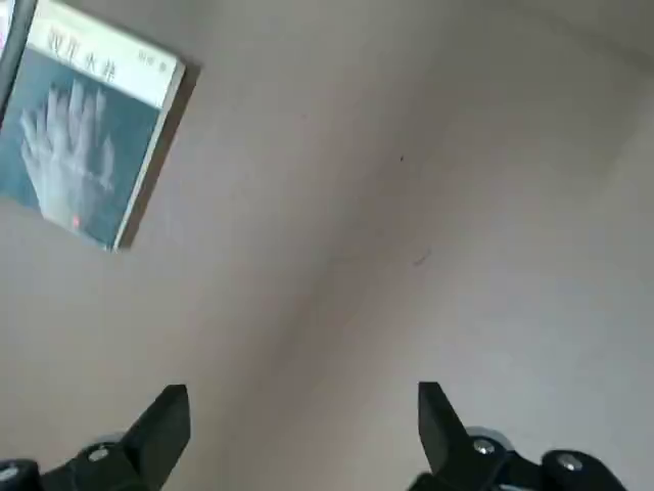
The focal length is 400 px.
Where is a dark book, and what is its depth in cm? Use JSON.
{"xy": [87, 142], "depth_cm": 41.5}
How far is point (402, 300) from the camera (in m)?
0.40
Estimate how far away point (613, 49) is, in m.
0.34
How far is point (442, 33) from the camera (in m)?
0.36
